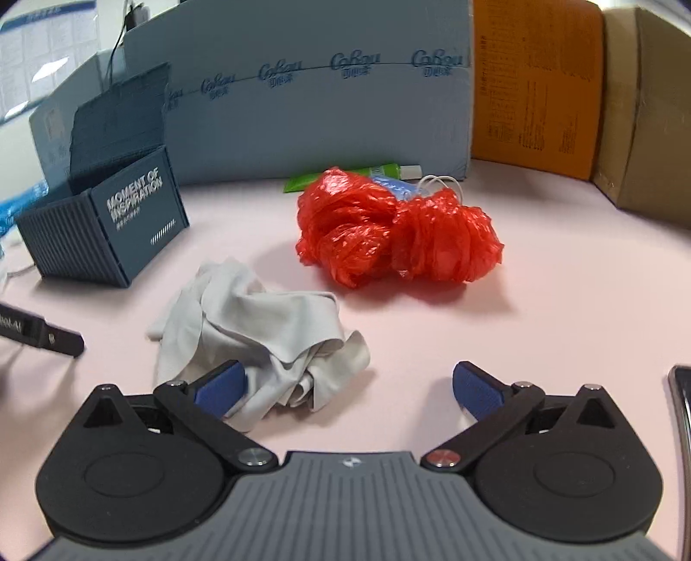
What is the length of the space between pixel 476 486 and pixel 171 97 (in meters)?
0.499

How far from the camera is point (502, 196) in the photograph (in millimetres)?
323

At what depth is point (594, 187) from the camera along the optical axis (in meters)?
0.355

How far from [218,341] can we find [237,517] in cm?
12.7

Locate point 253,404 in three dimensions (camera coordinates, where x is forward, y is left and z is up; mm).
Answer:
(132, 43, -53)

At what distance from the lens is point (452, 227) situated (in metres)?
0.170

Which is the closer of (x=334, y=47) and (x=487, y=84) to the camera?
(x=334, y=47)

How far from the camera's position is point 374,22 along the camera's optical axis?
25.4 centimetres

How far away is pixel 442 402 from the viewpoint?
0.143 m

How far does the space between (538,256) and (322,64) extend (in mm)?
295

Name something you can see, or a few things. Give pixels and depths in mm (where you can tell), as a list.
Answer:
- pink tabletop [540, 310]: 185 mm
- dark blue container-style box [104, 228]: 204 mm
- crumpled grey cloth [259, 319]: 160 mm
- pale blue carton [302, 108]: 331 mm
- bunched red plastic bag [397, 233]: 196 mm
- green tube [386, 171]

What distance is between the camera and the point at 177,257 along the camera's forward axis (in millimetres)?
269

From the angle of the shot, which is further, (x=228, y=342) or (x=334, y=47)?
(x=334, y=47)

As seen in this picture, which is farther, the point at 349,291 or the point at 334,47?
the point at 334,47

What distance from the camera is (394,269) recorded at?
20.7 cm

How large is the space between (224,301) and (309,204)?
0.269 ft

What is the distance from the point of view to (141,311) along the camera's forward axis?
212 millimetres

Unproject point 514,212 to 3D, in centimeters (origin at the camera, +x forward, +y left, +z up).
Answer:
(29.2, -16.8, 7.5)
